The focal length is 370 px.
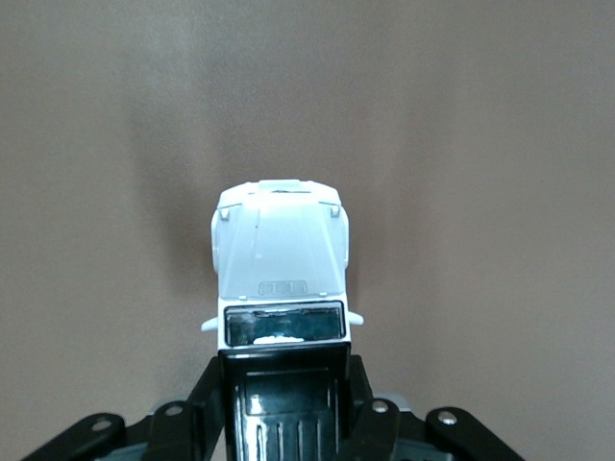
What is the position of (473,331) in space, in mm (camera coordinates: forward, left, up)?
(193, -85, -51)

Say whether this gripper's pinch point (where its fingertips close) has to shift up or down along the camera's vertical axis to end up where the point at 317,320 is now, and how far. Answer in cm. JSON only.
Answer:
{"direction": "up", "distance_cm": 3.4}

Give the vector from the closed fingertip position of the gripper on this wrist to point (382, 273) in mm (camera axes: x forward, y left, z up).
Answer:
(16, -45, 44)

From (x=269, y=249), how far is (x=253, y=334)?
2.8cm

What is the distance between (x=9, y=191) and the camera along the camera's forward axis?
15.2 cm

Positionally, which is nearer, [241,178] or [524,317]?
[241,178]

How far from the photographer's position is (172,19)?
149 millimetres

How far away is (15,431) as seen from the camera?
0.557 feet

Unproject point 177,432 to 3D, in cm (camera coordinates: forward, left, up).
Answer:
(10.1, 3.7, -5.4)

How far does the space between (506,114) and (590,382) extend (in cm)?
15.8

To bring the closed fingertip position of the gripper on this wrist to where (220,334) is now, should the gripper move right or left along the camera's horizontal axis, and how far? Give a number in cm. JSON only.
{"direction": "left", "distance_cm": 1.8}

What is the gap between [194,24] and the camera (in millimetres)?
150

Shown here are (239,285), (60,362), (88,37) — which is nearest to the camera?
(239,285)

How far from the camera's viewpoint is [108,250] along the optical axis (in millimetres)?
161

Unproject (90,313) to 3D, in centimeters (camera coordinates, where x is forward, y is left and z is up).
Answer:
(16.5, 9.8, -3.5)

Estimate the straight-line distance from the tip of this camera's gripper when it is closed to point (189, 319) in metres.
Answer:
0.051

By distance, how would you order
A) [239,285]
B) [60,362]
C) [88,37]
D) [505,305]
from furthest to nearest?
1. [505,305]
2. [60,362]
3. [88,37]
4. [239,285]

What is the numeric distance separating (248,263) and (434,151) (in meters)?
0.106

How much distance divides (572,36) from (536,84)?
2.6cm

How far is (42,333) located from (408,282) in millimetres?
169

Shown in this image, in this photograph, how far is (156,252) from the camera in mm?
164

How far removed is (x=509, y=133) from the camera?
0.579ft

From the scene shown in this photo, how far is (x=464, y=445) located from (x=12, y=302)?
18.2 centimetres

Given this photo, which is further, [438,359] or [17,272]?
[438,359]

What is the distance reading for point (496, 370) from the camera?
0.199 meters

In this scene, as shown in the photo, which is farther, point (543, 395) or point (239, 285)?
point (543, 395)

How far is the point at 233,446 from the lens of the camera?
118 millimetres
